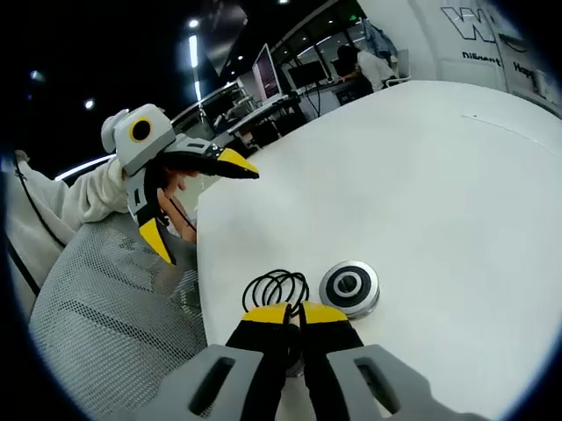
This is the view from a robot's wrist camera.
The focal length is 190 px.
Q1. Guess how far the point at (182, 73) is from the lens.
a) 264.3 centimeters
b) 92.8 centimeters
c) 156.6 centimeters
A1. a

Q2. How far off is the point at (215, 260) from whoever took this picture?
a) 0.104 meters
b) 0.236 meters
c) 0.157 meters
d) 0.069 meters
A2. b

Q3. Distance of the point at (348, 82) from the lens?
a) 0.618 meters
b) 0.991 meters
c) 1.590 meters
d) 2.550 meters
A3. c

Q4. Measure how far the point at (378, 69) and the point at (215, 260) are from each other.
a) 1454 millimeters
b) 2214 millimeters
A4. b

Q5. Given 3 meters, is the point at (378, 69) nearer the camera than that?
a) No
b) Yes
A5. b

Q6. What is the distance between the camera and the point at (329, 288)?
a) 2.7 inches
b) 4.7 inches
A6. b

